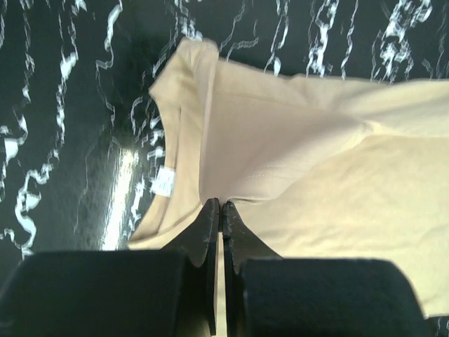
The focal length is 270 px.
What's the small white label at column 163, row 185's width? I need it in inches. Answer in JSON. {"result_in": 0.8}
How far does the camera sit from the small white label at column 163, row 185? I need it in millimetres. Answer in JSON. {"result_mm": 327}
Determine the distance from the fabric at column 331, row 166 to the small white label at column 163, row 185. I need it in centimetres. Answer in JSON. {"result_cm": 22.0}
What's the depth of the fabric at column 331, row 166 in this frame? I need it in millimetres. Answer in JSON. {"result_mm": 364}
